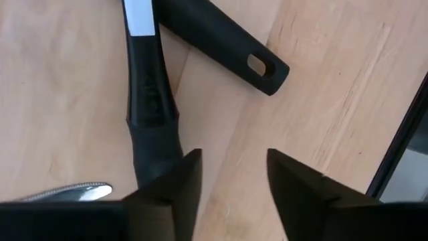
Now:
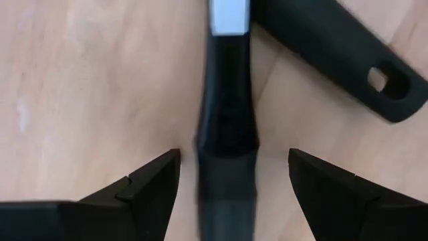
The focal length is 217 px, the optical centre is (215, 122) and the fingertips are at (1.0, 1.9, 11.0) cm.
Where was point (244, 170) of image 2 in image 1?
[165, 136]
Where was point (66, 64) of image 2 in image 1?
[7, 63]
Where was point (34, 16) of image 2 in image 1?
out of view
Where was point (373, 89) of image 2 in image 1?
[252, 70]
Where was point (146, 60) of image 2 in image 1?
[80, 57]
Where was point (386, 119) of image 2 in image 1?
[264, 93]
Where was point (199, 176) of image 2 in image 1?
[133, 147]
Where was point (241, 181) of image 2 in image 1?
[164, 146]
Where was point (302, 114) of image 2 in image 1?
[212, 95]
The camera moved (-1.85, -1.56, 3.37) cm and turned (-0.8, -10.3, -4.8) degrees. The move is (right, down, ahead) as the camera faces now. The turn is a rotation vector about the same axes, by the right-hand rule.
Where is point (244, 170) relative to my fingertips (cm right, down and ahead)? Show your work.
Same point in image 1: (165, 136)
Lens distortion: small
Without the rotation = (165, 136) rotated by (0.8, 10.3, 4.8) degrees = (204, 130)
Disparity in x = 204 - 244 = -40 px
Pixels from centre = 204 - 215 = -11 px
Depth = (focal length × move right - pixels from centre × move ahead) / disparity = (217 × (-1.85) - (-11) × 3.37) / (-40) = (-401.45 - (-37.07)) / (-40) = -364.38 / (-40) = 9.1 cm
Right of the camera = (x - centre x) × depth / focal length = (244 - 215) × 9.1 / 217 = 1.2 cm
Down from the camera = (y - centre y) × depth / focal length = (170 - 122) × 9.1 / 217 = 2.0 cm
From the fingertips = (right, down, depth) - fingertips = (1.2, 2.0, 9.1) - (1.0, 1.9, 11.0) = (0.2, 0.1, -1.9) cm
Would closing now pinch that exact spot? yes
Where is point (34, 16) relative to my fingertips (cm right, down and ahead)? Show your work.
Same point in image 1: out of view, so can't triangulate
Depth by eye ≈ 9.2 cm
Right of the camera ≈ -7.8 cm
Down from the camera ≈ -4.5 cm
From the fingertips = (right, down, depth) - fingertips = (-7.8, -4.5, 9.2) - (1.0, 1.9, 11.0) = (-8.8, -6.4, -1.8) cm
Would closing now pinch that exact spot? no
